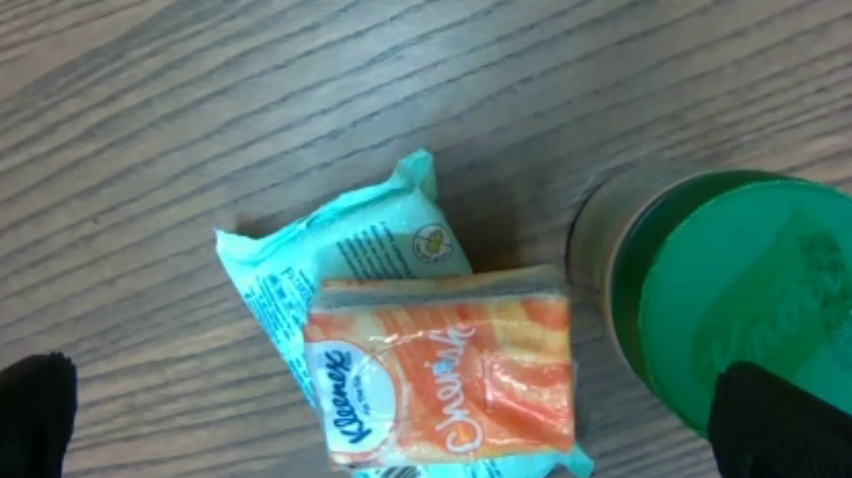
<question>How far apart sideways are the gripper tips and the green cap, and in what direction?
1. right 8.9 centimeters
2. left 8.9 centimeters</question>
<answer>1</answer>
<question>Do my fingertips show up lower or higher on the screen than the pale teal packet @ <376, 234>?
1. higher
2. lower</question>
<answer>2</answer>
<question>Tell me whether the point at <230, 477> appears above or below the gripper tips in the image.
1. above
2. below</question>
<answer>2</answer>
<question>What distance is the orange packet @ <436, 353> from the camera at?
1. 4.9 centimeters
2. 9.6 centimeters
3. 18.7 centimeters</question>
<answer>3</answer>
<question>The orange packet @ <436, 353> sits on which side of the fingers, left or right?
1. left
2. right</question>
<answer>2</answer>
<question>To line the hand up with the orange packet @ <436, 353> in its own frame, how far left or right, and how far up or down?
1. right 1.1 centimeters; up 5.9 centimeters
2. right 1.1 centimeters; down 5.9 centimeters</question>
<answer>2</answer>
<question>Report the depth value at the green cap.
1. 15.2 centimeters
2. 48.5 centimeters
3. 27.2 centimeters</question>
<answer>1</answer>
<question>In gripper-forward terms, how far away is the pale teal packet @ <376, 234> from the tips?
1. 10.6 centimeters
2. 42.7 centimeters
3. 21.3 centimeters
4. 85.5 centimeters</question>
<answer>1</answer>
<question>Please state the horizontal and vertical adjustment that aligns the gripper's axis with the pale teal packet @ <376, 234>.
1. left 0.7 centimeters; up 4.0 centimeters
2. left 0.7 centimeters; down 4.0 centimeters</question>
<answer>2</answer>
